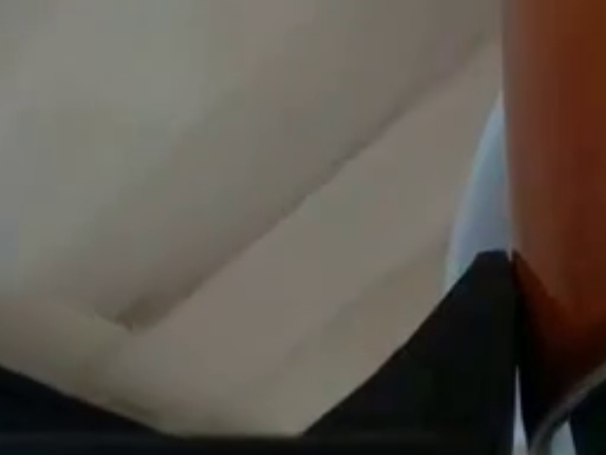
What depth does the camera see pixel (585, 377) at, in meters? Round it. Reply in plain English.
The camera is 0.07 meters from pixel (585, 377).

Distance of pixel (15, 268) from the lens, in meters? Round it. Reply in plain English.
I'd say 0.29 meters.

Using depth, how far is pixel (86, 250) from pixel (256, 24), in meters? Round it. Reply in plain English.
Close to 0.10 meters.

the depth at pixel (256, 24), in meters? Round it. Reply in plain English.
I'd estimate 0.23 meters.

